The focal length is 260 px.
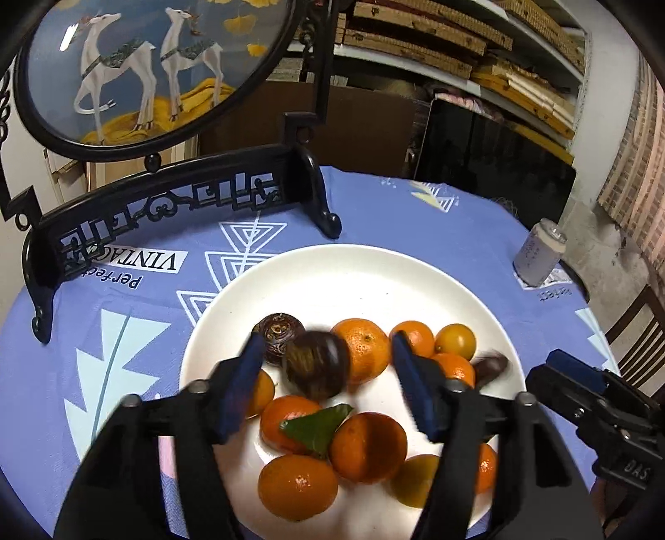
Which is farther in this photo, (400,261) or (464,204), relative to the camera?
(464,204)

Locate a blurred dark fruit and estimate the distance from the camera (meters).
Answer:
(316, 365), 0.131 meters

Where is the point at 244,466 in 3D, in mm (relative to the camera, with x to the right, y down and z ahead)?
(-50, 115, 112)

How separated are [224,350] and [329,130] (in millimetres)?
911

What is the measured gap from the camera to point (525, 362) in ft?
0.658

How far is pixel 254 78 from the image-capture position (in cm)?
19.3

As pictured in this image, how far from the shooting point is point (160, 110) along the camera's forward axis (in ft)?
0.537

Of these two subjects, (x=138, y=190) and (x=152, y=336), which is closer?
(x=152, y=336)

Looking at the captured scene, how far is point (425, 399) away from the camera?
0.230 feet

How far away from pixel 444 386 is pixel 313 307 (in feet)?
0.503

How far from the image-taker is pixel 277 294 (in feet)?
0.685

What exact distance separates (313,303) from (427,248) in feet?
0.598

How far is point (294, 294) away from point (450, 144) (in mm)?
912

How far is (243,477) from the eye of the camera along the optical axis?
0.103m

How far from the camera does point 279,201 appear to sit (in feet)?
1.057

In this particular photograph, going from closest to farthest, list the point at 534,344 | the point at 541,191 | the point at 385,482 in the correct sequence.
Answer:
the point at 385,482 < the point at 534,344 < the point at 541,191

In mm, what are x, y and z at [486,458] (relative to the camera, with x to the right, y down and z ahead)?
(93, 111, 98)

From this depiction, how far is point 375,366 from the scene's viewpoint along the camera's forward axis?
0.509 ft
